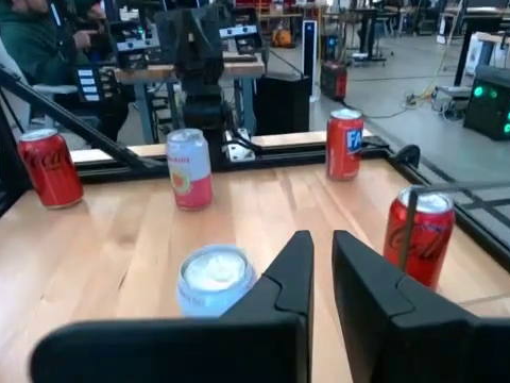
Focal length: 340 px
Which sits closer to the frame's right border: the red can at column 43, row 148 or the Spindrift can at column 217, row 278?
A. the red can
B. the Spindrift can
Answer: B. the Spindrift can
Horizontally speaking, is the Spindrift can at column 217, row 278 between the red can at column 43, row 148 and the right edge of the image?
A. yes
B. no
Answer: A. yes
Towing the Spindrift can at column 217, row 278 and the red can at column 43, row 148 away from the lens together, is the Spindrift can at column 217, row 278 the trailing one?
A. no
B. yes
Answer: B. yes
